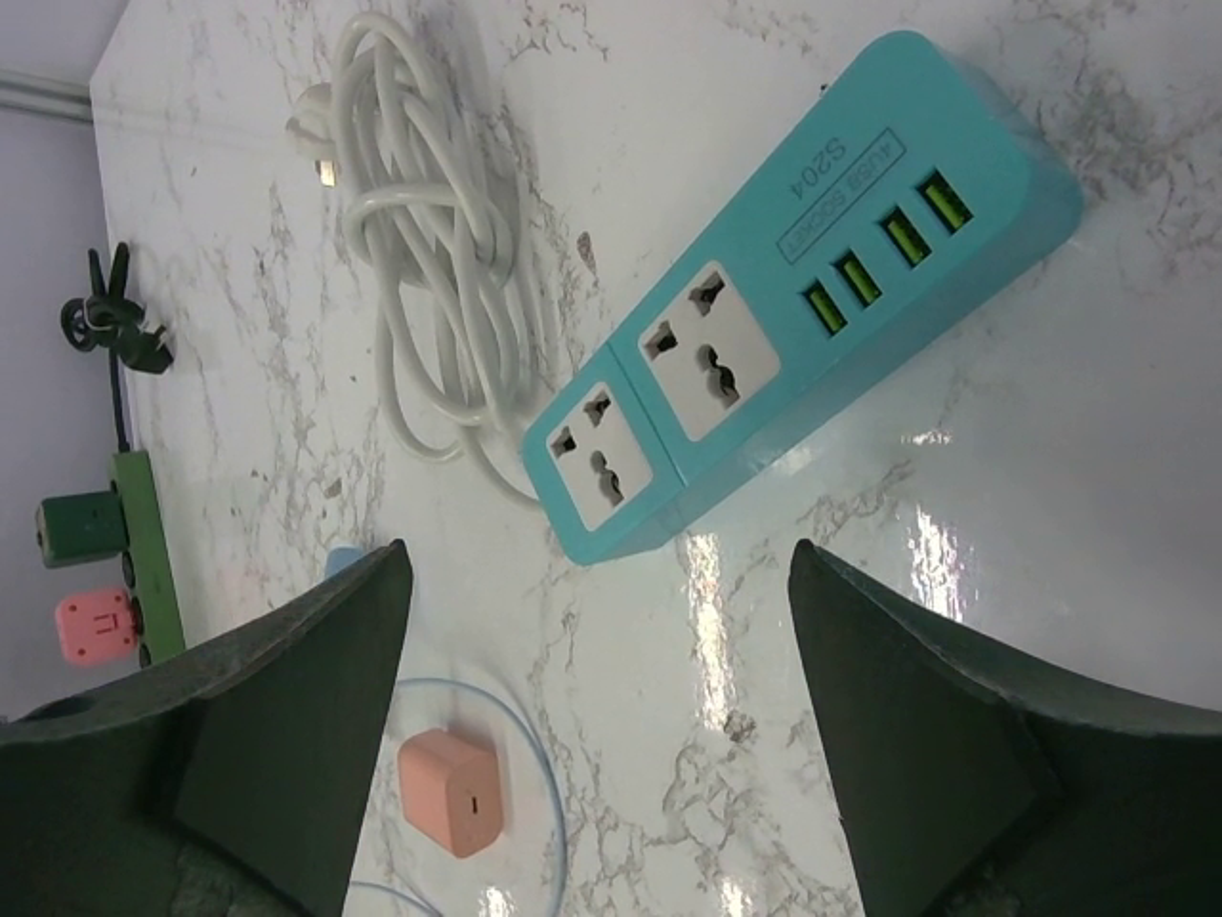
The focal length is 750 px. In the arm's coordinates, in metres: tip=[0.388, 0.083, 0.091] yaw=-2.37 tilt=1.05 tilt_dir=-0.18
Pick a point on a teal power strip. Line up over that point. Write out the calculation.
Teal power strip: at (913, 191)
Going straight down, the gripper lands at: (806, 517)
Offset right in the image ≈ 0.043 m
Offset up in the image ≈ 0.073 m
Image right, in the arm's axes = (cos(yaw), sin(yaw)) = (cos(-2.37), sin(-2.37)) = (-0.717, -0.697)
Image up, in the arm's axes = (-sin(yaw), cos(yaw)) = (0.697, -0.717)
Move = offset right · image right + offset up · image up = 0.043 · (-0.717, -0.697) + 0.073 · (0.697, -0.717) = (0.020, -0.082) m
Target = tip + move = (0.388, 0.083) + (0.020, -0.082) = (0.408, 0.001) m
Distance to move = √(0.020² + (-0.082)²) = 0.084 m
Lined up already (within 0.02 m)? 0.084 ≥ 0.02, so no
